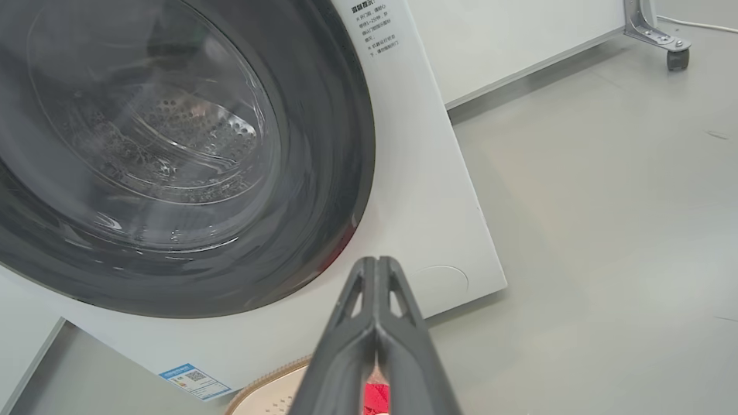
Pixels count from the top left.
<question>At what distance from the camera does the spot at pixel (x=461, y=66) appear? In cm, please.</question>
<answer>The distance from the camera to the spot at pixel (x=461, y=66) is 100.2 centimetres.</answer>
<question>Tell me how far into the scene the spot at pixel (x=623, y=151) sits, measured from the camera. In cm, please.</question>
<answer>The distance from the camera to the spot at pixel (x=623, y=151) is 71.9 centimetres.</answer>
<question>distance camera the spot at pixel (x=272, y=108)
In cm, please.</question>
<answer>The z-distance from the camera to the spot at pixel (x=272, y=108) is 42.8 centimetres.</answer>
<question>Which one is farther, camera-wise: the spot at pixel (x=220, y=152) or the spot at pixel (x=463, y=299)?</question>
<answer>For the spot at pixel (x=220, y=152) versus the spot at pixel (x=463, y=299), the deeper object is the spot at pixel (x=463, y=299).</answer>
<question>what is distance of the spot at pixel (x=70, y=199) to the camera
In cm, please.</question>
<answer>Relative to the camera, the spot at pixel (x=70, y=199) sits at a depth of 47.9 centimetres.</answer>
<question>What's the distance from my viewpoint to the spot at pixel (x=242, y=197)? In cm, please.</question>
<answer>Looking through the camera, the spot at pixel (x=242, y=197) is about 49.3 centimetres away.</answer>
